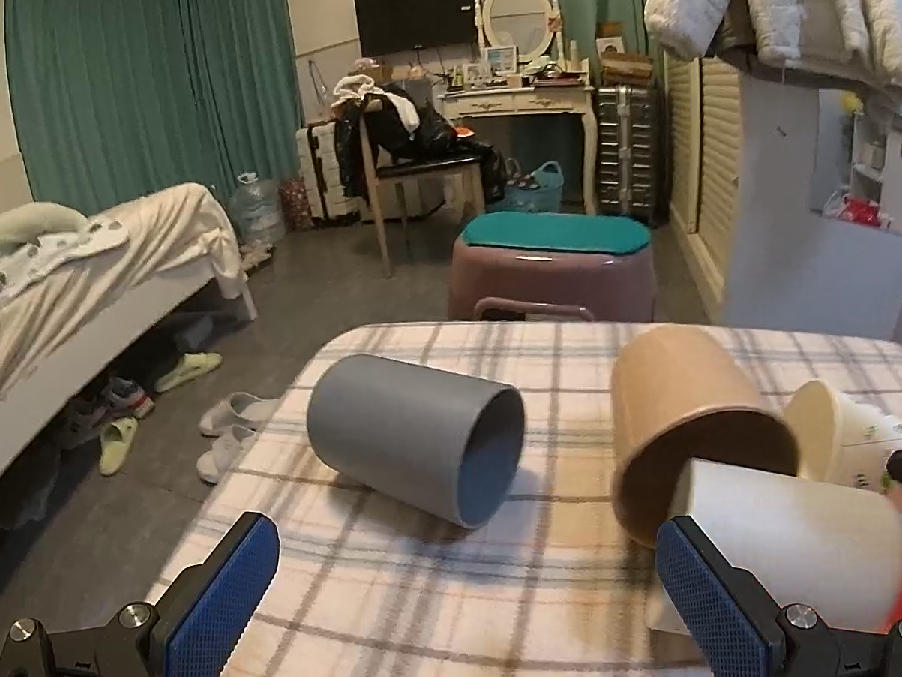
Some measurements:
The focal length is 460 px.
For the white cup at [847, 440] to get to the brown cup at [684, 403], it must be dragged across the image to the left.
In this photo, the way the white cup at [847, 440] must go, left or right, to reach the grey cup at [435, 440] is left.
